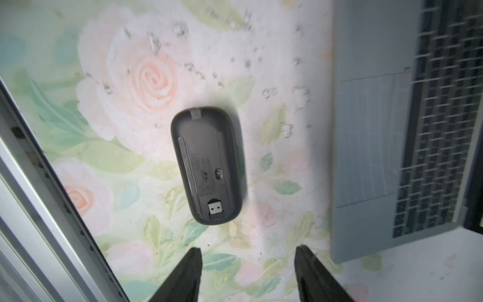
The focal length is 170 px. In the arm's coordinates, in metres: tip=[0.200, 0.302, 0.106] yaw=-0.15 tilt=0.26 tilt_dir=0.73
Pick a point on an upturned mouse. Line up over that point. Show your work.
Upturned mouse: pixel (209, 146)
Spot straight below the gripper: (231, 191)
Offset right in the picture ~ -0.020 m
Offset up in the picture ~ 0.044 m
Picture right, in the arm's axes = (cos(yaw), sin(yaw)) = (cos(-0.15), sin(-0.15)) = (0.989, -0.149)
Picture up, in the arm's axes = (-sin(yaw), cos(yaw)) = (0.149, 0.989)
Move = offset right * picture right + offset up * picture up = -0.020 * (0.989, -0.149) + 0.044 * (0.149, 0.989) = (-0.013, 0.046) m
Target = tip + move = (0.200, 0.302) + (-0.013, 0.046) = (0.187, 0.348) m
Length of the move = sqrt((-0.013)**2 + 0.046**2) = 0.048 m
Lined up before moving (within 0.02 m)? 0.048 >= 0.02, so no
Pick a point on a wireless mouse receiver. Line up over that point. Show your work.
Wireless mouse receiver: pixel (215, 208)
Spot straight below the gripper: (231, 191)
Offset right in the picture ~ -0.016 m
Offset up in the picture ~ -0.017 m
Picture right, in the arm's axes = (cos(yaw), sin(yaw)) = (cos(-0.15), sin(-0.15)) = (0.989, -0.149)
Picture up, in the arm's axes = (-sin(yaw), cos(yaw)) = (0.149, 0.989)
Move = offset right * picture right + offset up * picture up = -0.016 * (0.989, -0.149) + (-0.017) * (0.149, 0.989) = (-0.018, -0.014) m
Target = tip + move = (0.200, 0.302) + (-0.018, -0.014) = (0.182, 0.288) m
Length of the move = sqrt((-0.018)**2 + (-0.014)**2) = 0.023 m
Lined up before moving (within 0.02 m)? 0.023 >= 0.02, so no
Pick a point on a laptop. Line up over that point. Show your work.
Laptop: pixel (370, 136)
Spot straight below the gripper: (231, 191)
Offset right in the picture ~ 0.162 m
Offset up in the picture ~ 0.046 m
Picture right, in the arm's axes = (cos(yaw), sin(yaw)) = (cos(-0.15), sin(-0.15)) = (0.989, -0.149)
Picture up, in the arm's axes = (-sin(yaw), cos(yaw)) = (0.149, 0.989)
Move = offset right * picture right + offset up * picture up = 0.162 * (0.989, -0.149) + 0.046 * (0.149, 0.989) = (0.167, 0.021) m
Target = tip + move = (0.200, 0.302) + (0.167, 0.021) = (0.367, 0.323) m
Length of the move = sqrt(0.167**2 + 0.021**2) = 0.168 m
Lined up before moving (within 0.02 m)? 0.168 >= 0.02, so no
